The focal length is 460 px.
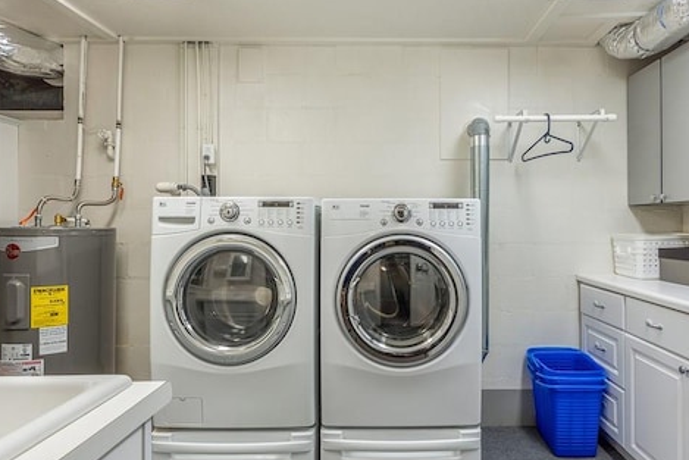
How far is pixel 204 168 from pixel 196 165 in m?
0.06

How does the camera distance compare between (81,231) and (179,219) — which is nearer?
(179,219)

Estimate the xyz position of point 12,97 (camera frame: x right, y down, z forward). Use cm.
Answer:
(-201, -80, 302)

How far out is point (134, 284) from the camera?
294 centimetres

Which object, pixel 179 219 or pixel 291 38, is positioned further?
pixel 291 38

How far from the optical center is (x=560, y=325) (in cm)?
276

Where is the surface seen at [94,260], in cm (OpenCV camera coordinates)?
(-132, 17, 259)

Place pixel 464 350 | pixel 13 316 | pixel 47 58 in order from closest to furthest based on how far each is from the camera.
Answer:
pixel 464 350
pixel 13 316
pixel 47 58

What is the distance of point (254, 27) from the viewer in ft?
8.90

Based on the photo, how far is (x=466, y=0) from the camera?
2299 millimetres

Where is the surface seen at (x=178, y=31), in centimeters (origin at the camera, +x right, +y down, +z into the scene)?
(-96, -115, 281)

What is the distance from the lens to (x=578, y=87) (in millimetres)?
2782

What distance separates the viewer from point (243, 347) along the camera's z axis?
2.06 meters

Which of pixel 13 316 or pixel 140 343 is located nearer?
pixel 13 316

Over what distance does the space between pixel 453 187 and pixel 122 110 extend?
2079 millimetres

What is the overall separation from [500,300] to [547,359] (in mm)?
435

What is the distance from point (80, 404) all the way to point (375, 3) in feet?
7.22

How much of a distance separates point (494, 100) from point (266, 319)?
1.89m

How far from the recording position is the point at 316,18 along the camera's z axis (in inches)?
101

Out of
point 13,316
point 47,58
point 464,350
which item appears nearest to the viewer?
point 464,350

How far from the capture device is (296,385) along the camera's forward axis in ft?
6.70

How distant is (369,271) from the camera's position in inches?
82.5

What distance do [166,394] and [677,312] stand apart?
187 cm
